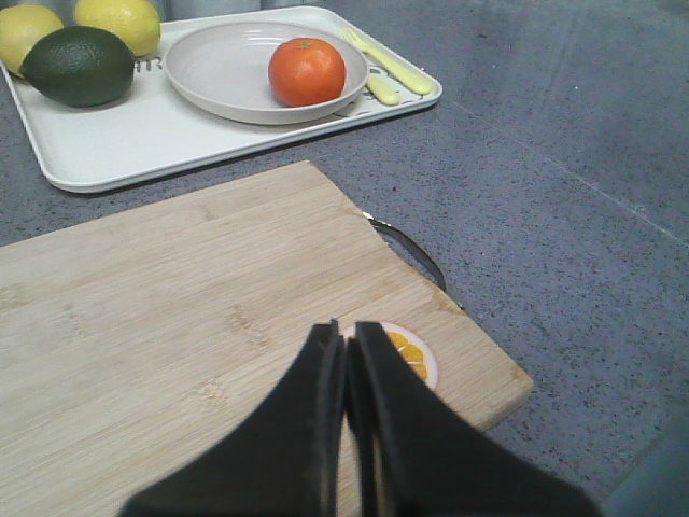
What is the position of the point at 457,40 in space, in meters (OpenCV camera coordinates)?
(0.144, -0.250, 0.684)

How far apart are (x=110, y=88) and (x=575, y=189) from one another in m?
0.407

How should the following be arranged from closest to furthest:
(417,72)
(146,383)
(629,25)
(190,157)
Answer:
(146,383)
(190,157)
(417,72)
(629,25)

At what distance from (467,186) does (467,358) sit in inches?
7.38

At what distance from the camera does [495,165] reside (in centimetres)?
46.7

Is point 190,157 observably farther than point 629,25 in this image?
No

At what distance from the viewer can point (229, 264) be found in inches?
12.97

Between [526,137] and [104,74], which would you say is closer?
[104,74]

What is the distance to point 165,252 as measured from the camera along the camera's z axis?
1.090 feet

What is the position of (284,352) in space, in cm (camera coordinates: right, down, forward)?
(-3.3, 6.3, 28.4)

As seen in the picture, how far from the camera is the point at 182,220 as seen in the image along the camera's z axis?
0.356 metres

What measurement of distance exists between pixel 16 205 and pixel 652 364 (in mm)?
429

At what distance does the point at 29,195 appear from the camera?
0.382 m

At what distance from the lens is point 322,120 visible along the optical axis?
49.6cm

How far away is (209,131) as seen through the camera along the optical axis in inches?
18.20

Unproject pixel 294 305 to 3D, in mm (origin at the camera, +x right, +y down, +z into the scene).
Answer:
(-30, 41, 309)

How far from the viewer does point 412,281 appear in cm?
33.0

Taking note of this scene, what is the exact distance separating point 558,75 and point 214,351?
52.9 cm

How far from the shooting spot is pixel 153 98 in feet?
1.628

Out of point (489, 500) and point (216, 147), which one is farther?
point (216, 147)

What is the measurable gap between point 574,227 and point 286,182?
224mm

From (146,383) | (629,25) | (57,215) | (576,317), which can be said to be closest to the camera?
(146,383)

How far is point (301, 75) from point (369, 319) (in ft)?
0.817
